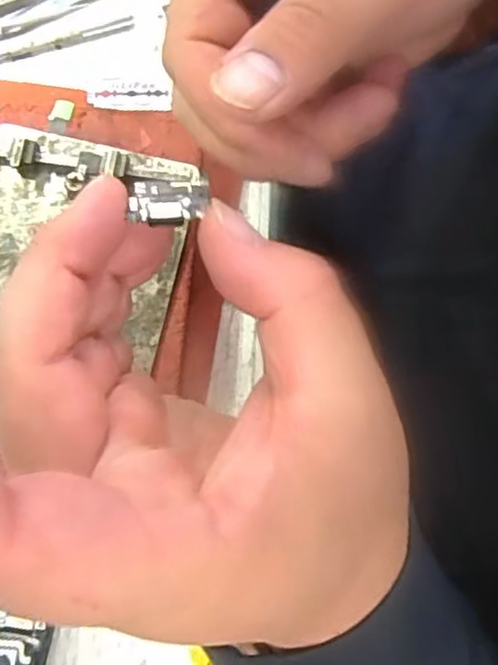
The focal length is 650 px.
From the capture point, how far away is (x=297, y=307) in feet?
0.507

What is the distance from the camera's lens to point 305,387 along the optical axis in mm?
156

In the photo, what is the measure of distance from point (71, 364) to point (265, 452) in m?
0.048

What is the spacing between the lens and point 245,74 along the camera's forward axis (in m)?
0.154

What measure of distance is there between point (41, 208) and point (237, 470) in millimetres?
165

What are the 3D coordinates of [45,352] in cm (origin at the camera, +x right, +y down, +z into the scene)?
(-4.5, 0.4, 14.2)

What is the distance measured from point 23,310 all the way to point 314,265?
0.228 feet

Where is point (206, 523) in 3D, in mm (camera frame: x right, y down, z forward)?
(-9, 37, 135)

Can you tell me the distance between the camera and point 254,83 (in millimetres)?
154

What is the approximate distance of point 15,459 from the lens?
0.140 m

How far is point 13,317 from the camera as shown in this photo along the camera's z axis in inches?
5.52

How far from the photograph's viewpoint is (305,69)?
0.515ft

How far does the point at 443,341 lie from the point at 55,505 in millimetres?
260

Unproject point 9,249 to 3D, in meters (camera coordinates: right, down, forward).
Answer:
(-0.099, -0.035, 0.260)

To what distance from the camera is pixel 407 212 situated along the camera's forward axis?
36.0 cm

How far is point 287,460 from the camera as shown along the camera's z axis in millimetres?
151
